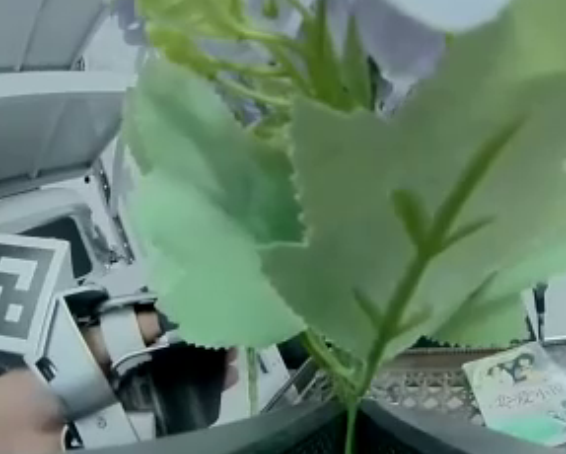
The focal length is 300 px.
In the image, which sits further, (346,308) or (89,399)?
(89,399)

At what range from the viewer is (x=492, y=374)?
15.03 inches

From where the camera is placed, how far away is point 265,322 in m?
0.10

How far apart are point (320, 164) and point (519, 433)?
1.474ft

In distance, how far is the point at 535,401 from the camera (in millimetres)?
283

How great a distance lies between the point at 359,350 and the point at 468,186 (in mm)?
57

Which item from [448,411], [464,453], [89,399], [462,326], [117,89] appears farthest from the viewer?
[117,89]

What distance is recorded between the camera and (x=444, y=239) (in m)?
0.07

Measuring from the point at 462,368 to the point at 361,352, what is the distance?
1.732 ft

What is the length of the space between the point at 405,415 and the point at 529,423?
398 millimetres

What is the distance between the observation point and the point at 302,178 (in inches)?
2.84

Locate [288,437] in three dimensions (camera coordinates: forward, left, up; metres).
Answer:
(0.070, 0.001, -0.056)

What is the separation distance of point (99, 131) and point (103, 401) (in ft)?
3.04

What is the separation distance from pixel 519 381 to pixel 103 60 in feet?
5.33

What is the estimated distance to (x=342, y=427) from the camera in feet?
0.28

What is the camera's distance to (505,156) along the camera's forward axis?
0.185 ft

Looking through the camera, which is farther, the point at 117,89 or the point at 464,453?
the point at 117,89

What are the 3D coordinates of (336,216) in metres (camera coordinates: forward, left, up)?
(0.072, -0.013, 0.003)

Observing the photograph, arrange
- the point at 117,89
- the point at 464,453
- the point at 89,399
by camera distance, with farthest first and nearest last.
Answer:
1. the point at 117,89
2. the point at 89,399
3. the point at 464,453

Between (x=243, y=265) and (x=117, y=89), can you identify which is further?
(x=117, y=89)

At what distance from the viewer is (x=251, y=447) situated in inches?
2.59

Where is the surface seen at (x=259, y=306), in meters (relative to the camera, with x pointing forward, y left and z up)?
(0.096, 0.008, -0.026)

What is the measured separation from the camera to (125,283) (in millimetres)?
570
